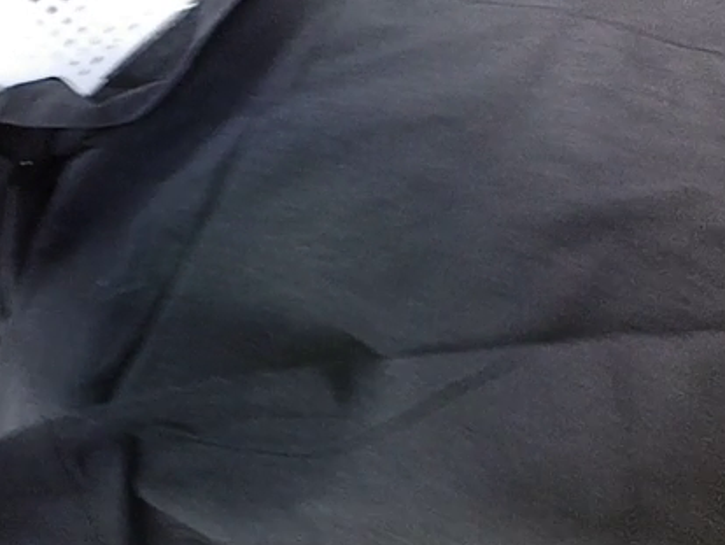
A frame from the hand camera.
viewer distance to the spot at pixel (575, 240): 20.8 cm.
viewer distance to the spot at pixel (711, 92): 20.3 cm.
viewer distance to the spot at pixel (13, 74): 29.1 cm.
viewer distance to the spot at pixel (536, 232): 21.4 cm.
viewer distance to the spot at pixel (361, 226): 24.1 cm.
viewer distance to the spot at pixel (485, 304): 21.2 cm.
